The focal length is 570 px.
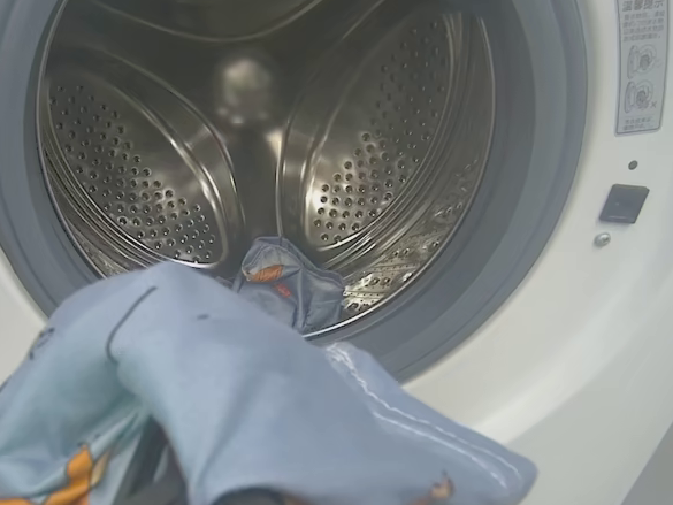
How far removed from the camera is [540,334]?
0.399 meters

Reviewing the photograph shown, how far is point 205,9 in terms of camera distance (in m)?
0.556

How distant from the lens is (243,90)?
0.618m

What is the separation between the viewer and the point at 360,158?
27.70 inches

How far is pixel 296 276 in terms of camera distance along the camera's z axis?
507 mm

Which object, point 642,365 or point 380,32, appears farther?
point 380,32

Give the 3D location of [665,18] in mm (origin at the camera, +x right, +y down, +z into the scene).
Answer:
(161, -116, 326)

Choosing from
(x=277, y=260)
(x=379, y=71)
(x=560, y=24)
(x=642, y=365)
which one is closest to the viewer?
(x=560, y=24)

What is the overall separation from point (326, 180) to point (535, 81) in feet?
1.279

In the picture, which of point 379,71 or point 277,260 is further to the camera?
point 379,71

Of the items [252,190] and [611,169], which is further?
[252,190]

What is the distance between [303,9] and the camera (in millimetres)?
587

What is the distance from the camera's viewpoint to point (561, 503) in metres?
0.449

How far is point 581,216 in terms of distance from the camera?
0.369m

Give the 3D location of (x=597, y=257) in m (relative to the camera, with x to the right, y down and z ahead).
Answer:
(0.155, 0.004, 0.382)

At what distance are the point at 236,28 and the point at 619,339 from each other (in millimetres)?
435

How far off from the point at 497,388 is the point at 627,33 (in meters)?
0.223

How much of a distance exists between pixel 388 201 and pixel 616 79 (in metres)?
0.390

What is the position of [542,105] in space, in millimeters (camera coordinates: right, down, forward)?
(105, -77, 334)

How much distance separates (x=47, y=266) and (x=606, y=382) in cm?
36.3

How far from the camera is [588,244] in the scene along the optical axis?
37.7cm

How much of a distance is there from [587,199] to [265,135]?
381mm

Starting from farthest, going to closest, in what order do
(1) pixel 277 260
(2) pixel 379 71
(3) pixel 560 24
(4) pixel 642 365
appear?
1. (2) pixel 379 71
2. (1) pixel 277 260
3. (4) pixel 642 365
4. (3) pixel 560 24
